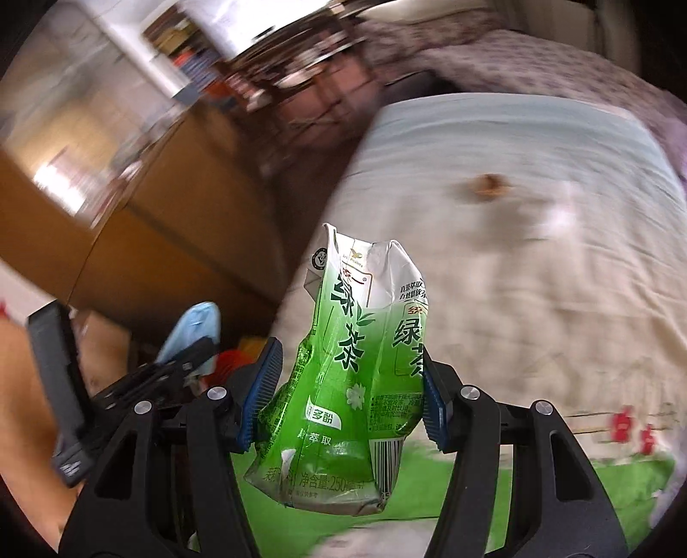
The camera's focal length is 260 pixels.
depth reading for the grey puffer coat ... grey puffer coat not visible
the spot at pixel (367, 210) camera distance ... 288 mm
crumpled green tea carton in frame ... yes
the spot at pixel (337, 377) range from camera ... 94 mm
